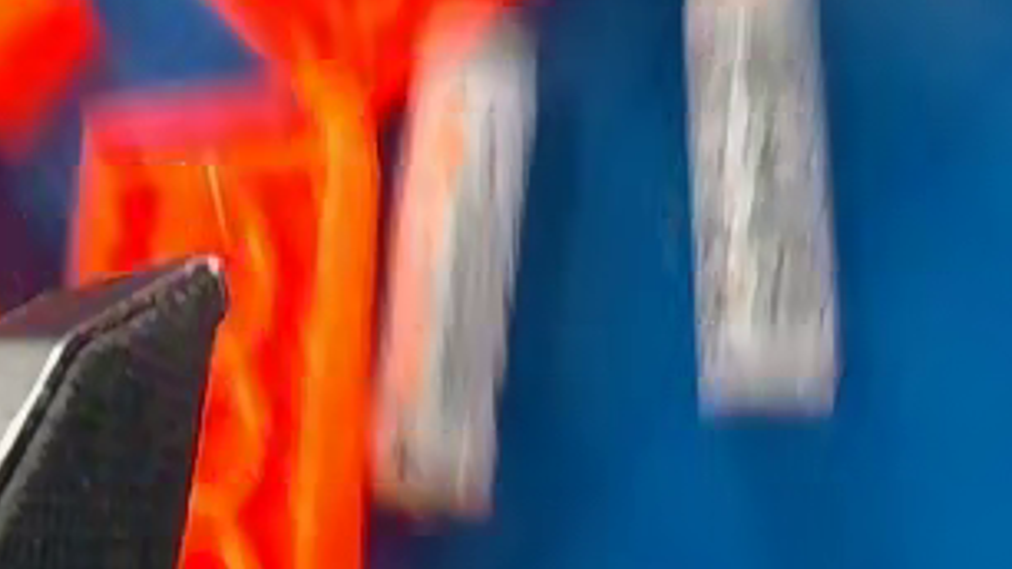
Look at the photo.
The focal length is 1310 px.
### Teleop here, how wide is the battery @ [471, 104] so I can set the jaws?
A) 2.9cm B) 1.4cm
B)

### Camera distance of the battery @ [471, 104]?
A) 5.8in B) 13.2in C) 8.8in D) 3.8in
A)

